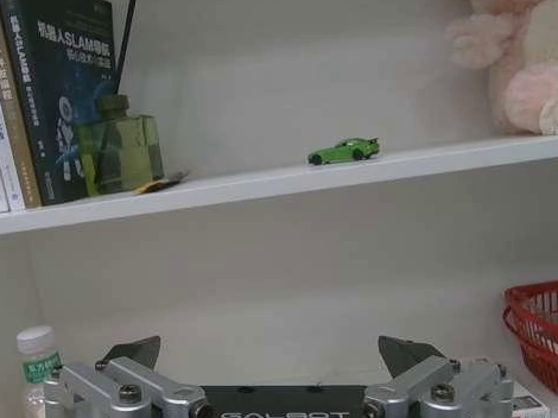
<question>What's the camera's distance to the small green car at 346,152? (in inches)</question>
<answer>It's 21.1 inches away.</answer>
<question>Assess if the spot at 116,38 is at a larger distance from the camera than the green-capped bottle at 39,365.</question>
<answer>yes</answer>
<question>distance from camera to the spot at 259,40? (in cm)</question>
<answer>Roughly 67.4 centimeters from the viewpoint.</answer>
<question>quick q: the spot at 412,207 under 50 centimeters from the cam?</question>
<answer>no</answer>
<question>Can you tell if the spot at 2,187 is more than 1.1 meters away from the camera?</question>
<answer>no</answer>
